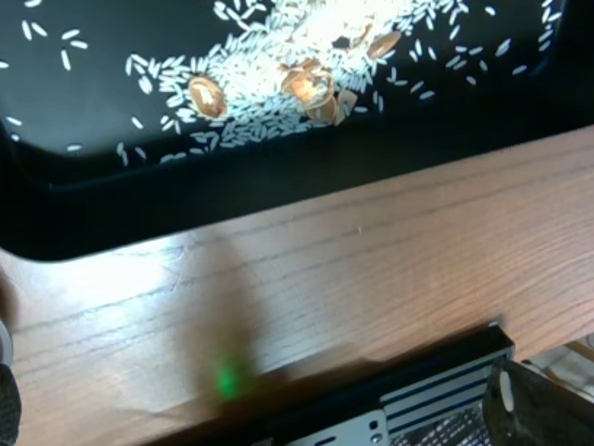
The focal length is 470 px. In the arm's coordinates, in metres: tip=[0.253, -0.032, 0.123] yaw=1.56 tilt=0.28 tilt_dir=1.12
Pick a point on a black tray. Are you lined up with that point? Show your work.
Black tray: pixel (63, 204)
Going straight down, the gripper lands at: (165, 154)
Gap right in the picture ~ -0.045 m
Gap up in the picture ~ -0.016 m
Picture right, in the arm's axes = (cos(yaw), sin(yaw)) = (cos(1.56), sin(1.56)) = (0.011, 1.000)
Picture up, in the arm's axes = (-sin(yaw), cos(yaw)) = (-1.000, 0.011)
Move = gap right * picture right + gap up * picture up = -0.045 * (0.011, 1.000) + (-0.016) * (-1.000, 0.011) = (0.016, -0.045) m
New position = tip + move = (0.253, -0.032) + (0.016, -0.045) = (0.269, -0.077) m
Distance to move = sqrt(0.016**2 + (-0.045)**2) = 0.048 m
Lined up (within 0.02 m)? 0.048 >= 0.02, so no
